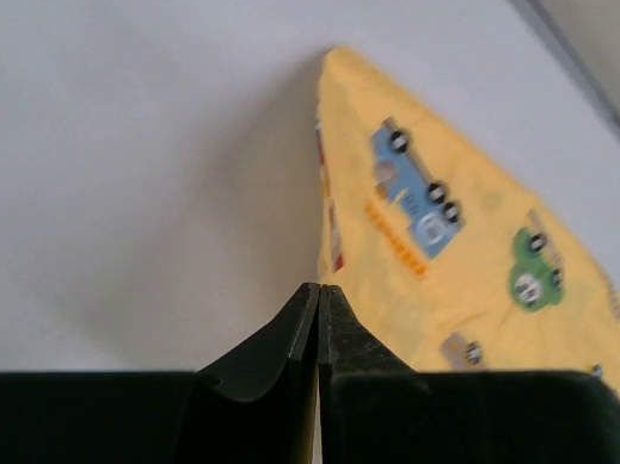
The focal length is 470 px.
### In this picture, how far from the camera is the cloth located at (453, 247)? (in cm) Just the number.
39.8

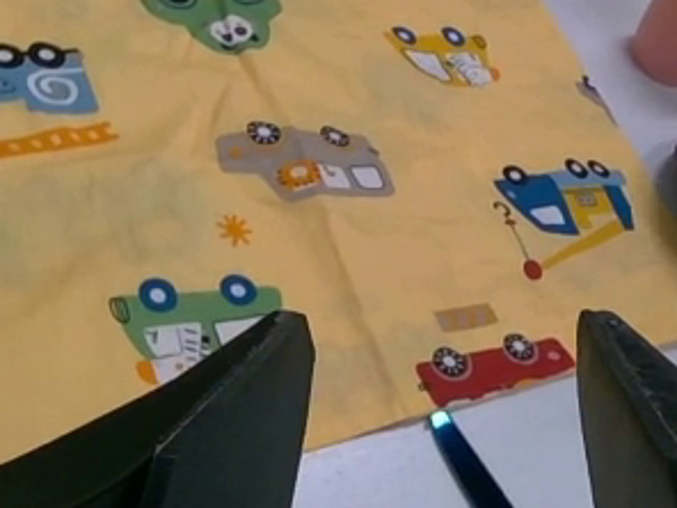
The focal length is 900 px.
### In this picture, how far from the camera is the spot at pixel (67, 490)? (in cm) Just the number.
7.9

